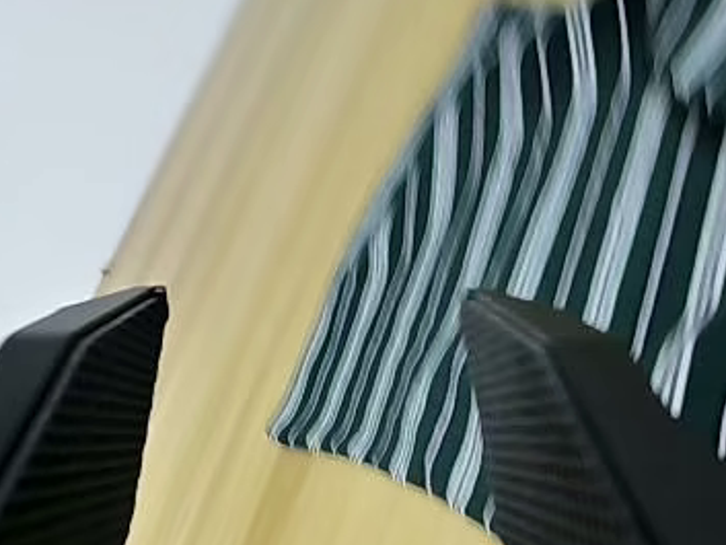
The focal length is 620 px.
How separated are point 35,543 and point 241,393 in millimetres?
365

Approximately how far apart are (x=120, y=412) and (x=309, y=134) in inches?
18.10

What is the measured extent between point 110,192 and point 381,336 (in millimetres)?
514

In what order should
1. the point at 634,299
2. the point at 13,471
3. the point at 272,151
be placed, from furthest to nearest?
the point at 272,151 → the point at 634,299 → the point at 13,471

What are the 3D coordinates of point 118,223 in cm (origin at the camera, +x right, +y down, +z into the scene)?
(-30.0, -6.0, 73.2)

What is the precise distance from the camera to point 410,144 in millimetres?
404

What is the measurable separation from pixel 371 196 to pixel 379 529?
0.207m

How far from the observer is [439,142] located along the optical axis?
38.2 centimetres

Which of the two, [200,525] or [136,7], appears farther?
[136,7]

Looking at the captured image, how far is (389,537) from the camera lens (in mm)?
278

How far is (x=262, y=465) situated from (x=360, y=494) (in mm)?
88

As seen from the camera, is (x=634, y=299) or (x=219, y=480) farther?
(x=219, y=480)

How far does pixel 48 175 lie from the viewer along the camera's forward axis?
678 millimetres

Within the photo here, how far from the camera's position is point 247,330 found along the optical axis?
0.449 metres

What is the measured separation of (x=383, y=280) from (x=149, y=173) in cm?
49.5

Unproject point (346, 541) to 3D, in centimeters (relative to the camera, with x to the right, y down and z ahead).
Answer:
(-0.8, 12.4, 29.5)

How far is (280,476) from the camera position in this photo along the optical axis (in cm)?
35.0

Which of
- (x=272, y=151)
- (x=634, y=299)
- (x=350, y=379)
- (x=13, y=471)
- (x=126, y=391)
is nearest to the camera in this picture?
(x=13, y=471)

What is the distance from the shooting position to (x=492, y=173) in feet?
1.089

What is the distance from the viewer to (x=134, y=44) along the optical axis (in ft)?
2.372

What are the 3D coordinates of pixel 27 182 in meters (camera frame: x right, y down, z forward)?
(-0.380, -0.102, 0.664)

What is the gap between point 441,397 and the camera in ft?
0.957
